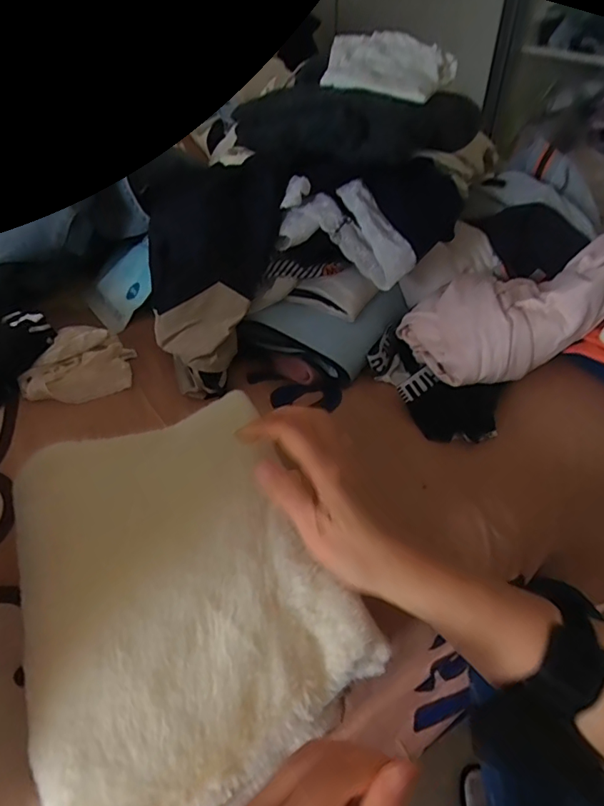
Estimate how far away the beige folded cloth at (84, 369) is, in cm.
60.2
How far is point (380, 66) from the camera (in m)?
0.63
